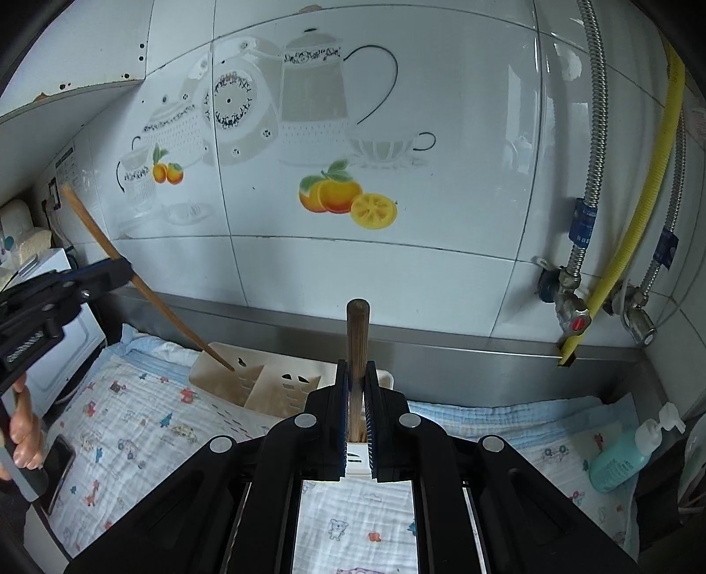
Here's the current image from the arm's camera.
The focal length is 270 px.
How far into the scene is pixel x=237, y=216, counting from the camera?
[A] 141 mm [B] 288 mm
[B]
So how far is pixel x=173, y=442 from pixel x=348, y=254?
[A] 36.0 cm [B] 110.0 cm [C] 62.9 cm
[A]
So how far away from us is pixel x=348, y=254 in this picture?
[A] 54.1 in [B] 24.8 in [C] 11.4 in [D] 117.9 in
[C]
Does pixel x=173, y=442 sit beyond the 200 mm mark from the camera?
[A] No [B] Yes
[B]
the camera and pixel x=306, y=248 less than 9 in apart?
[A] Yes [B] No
[B]
